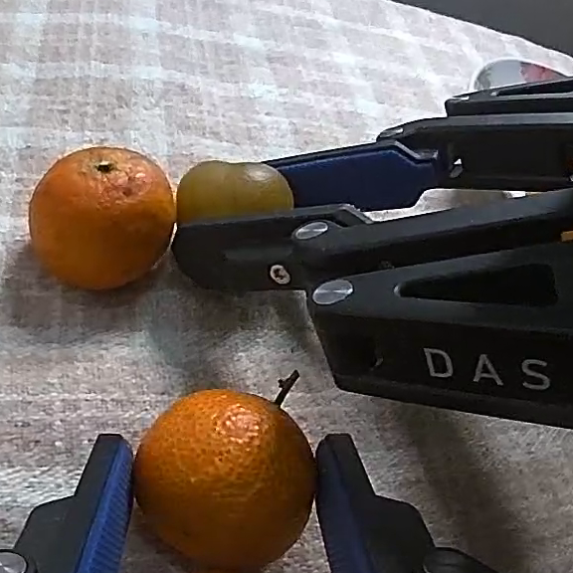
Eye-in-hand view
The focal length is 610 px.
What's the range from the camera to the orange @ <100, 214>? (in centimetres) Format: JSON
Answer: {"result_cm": 14.5}
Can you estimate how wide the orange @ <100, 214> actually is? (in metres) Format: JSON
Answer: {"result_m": 0.037}
